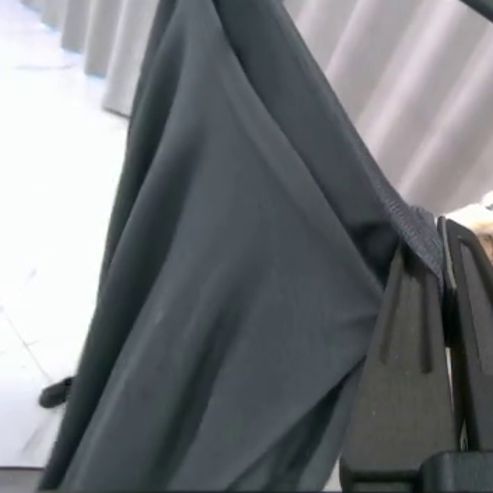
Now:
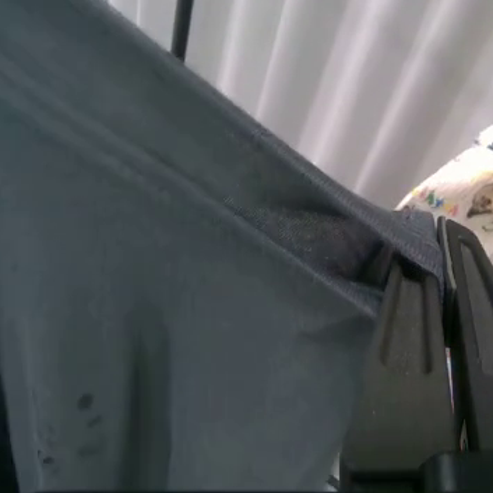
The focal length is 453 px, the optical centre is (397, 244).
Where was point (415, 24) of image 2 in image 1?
[436, 107]
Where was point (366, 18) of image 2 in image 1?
[393, 97]
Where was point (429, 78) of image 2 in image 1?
[443, 155]
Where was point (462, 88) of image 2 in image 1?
[472, 167]
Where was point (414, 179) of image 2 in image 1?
hidden
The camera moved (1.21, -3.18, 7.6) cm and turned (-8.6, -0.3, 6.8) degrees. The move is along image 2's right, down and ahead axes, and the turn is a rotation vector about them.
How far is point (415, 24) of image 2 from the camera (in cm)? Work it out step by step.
Match in image 1: (436, 107)
Lens distortion: small
Without the rotation = (436, 107) rotated by (8.6, 0.3, -6.8) degrees = (419, 25)
Disparity in x = 419 - 415 = 4 px, too small to triangulate
Depth by eye: about 112.7 cm
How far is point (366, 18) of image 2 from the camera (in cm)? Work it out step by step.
Match in image 1: (393, 97)
Lens distortion: small
Without the rotation = (393, 97) rotated by (8.6, 0.3, -6.8) degrees = (373, 19)
Disparity in x = 373 - 366 = 7 px, too small to triangulate
Depth by eye: about 118.8 cm
